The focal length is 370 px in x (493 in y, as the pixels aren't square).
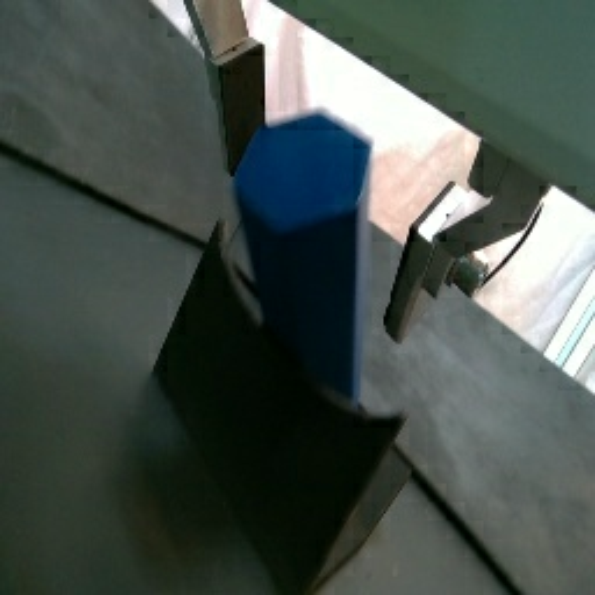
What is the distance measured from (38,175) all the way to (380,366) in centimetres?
35.2

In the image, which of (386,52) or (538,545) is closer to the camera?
(386,52)

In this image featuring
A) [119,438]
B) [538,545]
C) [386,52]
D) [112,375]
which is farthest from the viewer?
[538,545]

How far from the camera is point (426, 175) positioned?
1.930ft

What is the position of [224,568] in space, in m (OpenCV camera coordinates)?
(-0.025, 0.077, 0.138)

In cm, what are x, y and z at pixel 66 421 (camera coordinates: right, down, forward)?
(-8.8, 3.6, 14.1)

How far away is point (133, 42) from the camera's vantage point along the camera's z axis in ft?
1.323

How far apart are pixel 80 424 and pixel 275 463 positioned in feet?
0.264

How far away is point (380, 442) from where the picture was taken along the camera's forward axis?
13.4 centimetres

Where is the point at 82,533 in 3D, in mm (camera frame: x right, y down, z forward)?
(-66, 55, 114)

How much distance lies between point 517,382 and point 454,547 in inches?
6.82

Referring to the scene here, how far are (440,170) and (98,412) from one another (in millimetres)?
565

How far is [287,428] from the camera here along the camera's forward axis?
15.6 centimetres

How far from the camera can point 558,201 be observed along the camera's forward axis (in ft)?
1.664

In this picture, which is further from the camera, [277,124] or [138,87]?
[138,87]

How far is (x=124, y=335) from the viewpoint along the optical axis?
0.212 m

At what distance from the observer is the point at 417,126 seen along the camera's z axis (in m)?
0.604

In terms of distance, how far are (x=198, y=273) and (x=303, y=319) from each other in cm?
7.6

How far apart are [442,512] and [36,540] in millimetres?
314

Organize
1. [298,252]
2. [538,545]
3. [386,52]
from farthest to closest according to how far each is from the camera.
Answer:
[538,545]
[298,252]
[386,52]

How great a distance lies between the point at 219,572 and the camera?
0.135 metres

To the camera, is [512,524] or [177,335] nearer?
[177,335]

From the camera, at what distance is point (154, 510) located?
0.450ft
